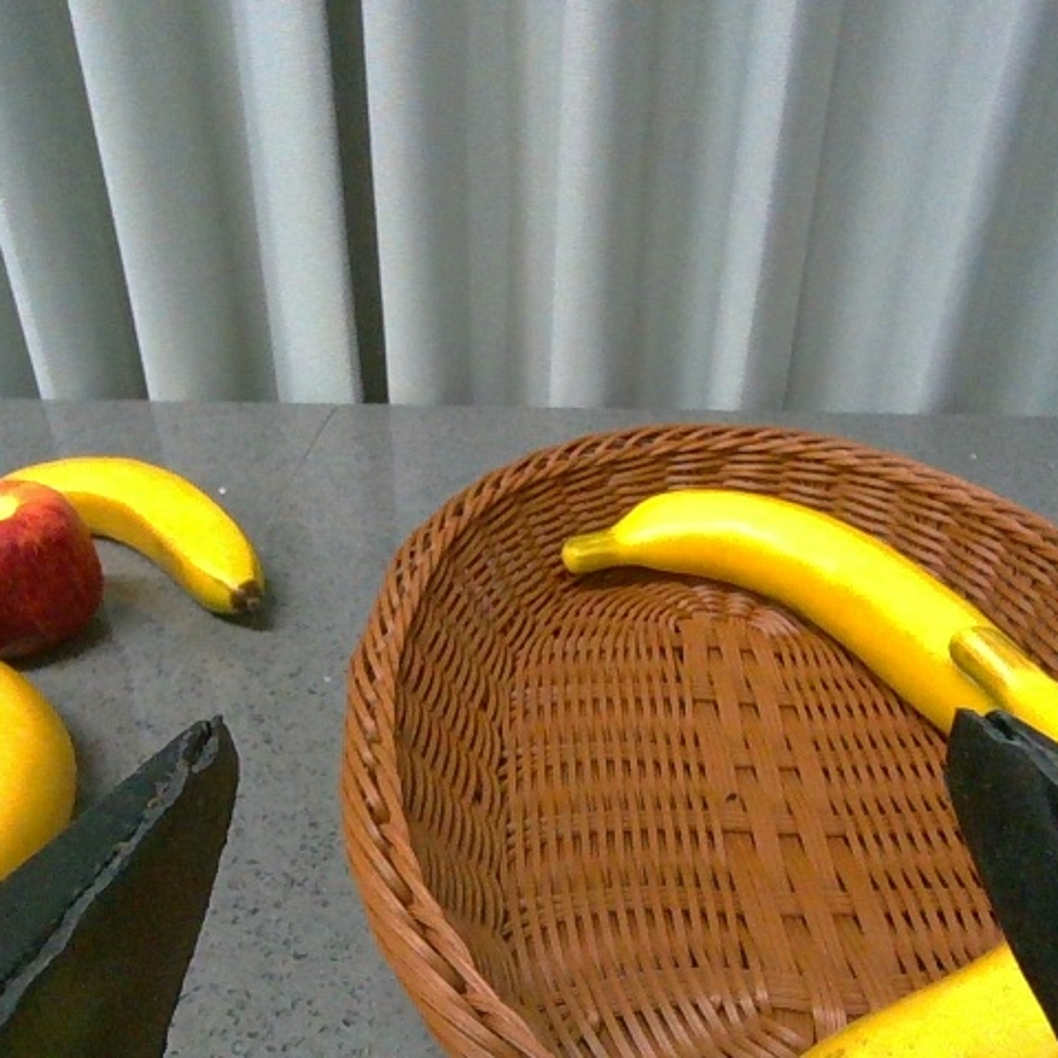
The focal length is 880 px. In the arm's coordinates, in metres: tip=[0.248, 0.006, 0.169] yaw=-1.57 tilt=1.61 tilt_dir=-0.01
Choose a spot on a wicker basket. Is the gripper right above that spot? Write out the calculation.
Wicker basket: pixel (450, 664)
Spot straight below the gripper: below the picture
Error right in the picture ≈ -0.026 m
Error up in the picture ≈ 0.175 m
Picture right, in the arm's axes = (cos(yaw), sin(yaw)) = (cos(-1.57), sin(-1.57)) = (0.001, -1.000)
Picture up, in the arm's axes = (-sin(yaw), cos(yaw)) = (1.000, 0.001)
Move = error right × picture right + error up × picture up = -0.026 × (0.001, -1.000) + 0.175 × (1.000, 0.001) = (0.175, 0.026) m
Goal = tip + move = (0.248, 0.006) + (0.175, 0.026) = (0.423, 0.032) m
Distance to move = √(0.175² + 0.026²) = 0.177 m
Lined up (within 0.02 m)? 0.177 ≥ 0.02, so no
